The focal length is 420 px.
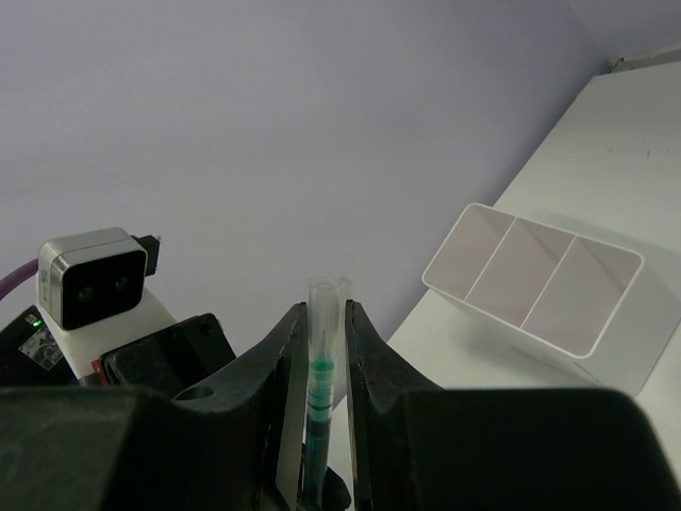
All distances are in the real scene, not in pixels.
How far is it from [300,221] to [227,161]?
12.5 cm

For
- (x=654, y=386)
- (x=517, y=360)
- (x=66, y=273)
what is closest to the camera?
(x=66, y=273)

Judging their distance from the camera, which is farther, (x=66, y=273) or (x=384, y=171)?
(x=384, y=171)

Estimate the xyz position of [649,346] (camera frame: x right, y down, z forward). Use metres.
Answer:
(0.234, 0.067, 0.316)

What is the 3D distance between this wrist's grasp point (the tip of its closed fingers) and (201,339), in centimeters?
10.5

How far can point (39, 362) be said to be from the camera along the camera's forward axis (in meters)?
0.237

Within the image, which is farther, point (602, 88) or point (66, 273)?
point (602, 88)

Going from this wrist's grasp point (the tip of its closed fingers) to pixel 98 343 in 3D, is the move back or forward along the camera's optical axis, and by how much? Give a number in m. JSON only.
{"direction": "forward", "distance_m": 0.058}

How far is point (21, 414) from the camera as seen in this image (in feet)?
0.107

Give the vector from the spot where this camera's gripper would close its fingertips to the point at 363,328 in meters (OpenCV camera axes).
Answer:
(0.011, 0.000, -0.031)

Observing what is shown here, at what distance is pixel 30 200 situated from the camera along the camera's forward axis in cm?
48.5

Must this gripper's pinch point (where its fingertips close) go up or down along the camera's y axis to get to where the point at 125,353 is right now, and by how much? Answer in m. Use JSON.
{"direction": "down", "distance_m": 0.026}

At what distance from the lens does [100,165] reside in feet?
1.623

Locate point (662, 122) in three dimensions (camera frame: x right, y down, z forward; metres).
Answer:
(0.351, -0.149, 0.456)

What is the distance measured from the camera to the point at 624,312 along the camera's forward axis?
302 millimetres

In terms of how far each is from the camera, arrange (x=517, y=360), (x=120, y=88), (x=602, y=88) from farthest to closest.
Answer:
(x=602, y=88) → (x=120, y=88) → (x=517, y=360)

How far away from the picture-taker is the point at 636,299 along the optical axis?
11.99 inches

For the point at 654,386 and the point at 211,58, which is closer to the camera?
the point at 654,386

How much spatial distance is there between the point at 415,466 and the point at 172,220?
560 mm

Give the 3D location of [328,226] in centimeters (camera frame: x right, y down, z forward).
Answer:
(-2.0, -4.5, 59.4)

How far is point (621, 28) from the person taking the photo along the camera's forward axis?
1.837 feet

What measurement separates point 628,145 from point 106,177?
61.2 cm

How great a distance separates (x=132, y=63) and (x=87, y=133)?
96 millimetres

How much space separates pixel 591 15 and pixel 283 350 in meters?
0.695

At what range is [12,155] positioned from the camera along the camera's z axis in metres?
0.466

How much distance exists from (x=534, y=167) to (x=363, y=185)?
0.244 meters

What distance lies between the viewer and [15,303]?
1.585 ft
